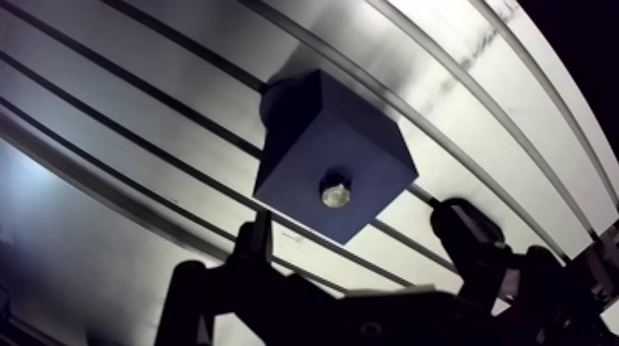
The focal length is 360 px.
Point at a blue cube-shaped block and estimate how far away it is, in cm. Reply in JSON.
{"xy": [332, 134], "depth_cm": 19.5}
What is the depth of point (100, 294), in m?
0.410
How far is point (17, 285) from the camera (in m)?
0.436
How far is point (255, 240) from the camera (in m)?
0.137
